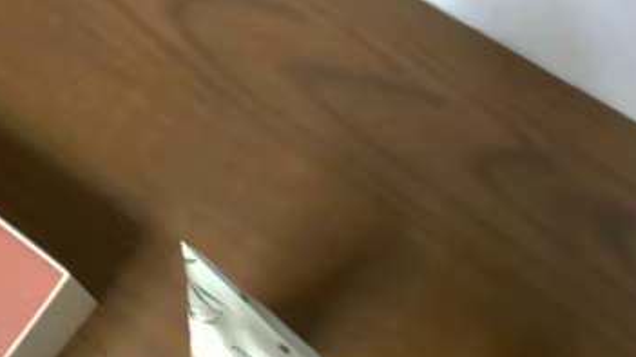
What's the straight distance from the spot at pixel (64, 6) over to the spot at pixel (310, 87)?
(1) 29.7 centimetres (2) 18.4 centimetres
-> 2
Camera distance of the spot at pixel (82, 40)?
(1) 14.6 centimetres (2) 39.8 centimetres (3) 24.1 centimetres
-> 2
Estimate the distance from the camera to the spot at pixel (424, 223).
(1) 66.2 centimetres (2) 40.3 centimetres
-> 2
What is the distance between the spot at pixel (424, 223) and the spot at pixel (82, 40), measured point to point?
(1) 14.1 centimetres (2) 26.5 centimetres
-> 2
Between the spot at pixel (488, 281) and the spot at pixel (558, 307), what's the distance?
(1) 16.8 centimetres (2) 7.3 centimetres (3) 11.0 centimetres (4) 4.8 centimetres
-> 4
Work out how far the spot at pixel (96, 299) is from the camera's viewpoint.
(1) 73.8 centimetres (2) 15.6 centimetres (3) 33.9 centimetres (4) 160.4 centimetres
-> 3
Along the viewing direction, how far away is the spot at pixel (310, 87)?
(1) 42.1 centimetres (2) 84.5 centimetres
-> 1
